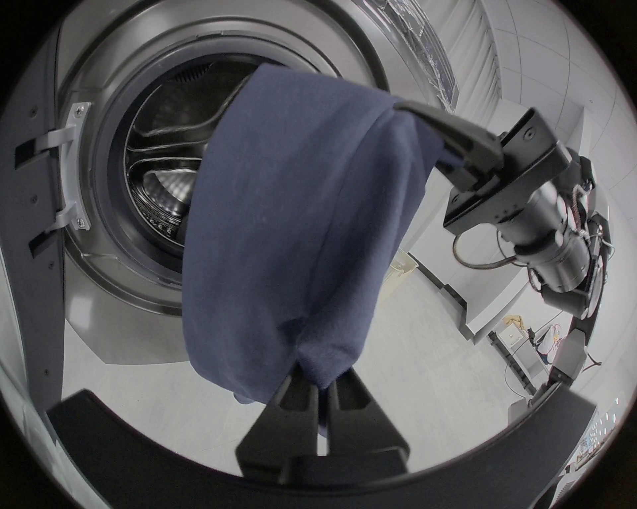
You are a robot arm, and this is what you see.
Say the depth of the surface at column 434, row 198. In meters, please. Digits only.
1.72

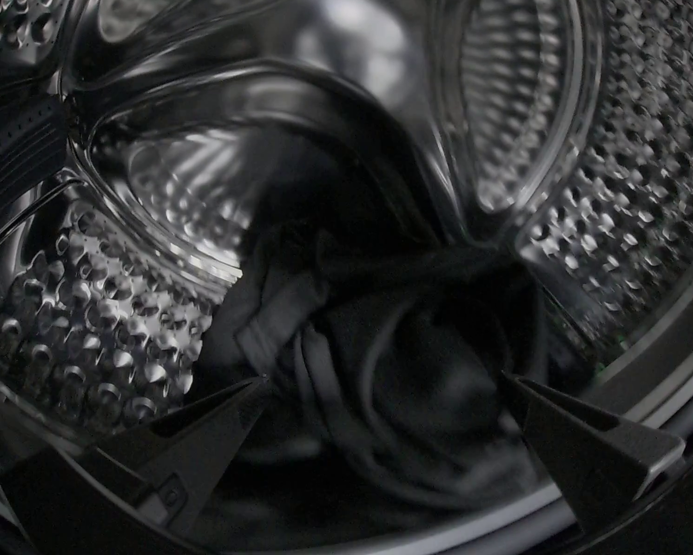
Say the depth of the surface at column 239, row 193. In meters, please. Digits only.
0.18

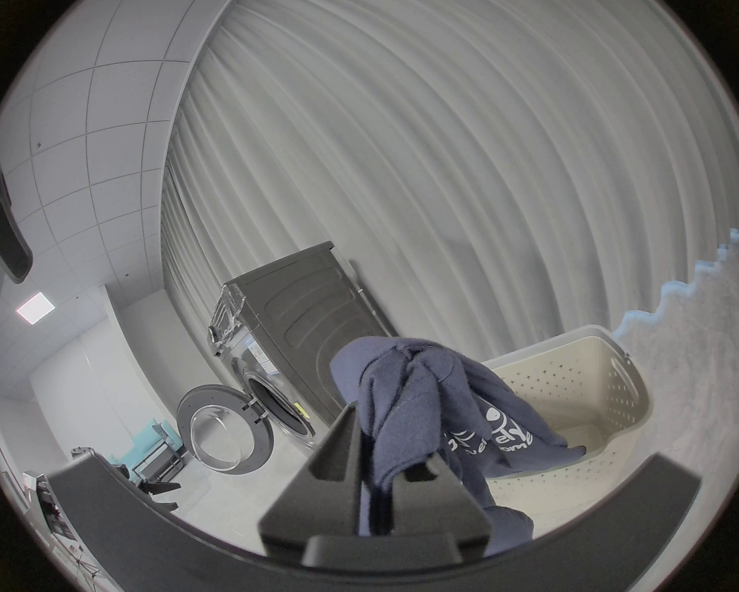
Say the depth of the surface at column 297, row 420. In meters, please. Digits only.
0.74

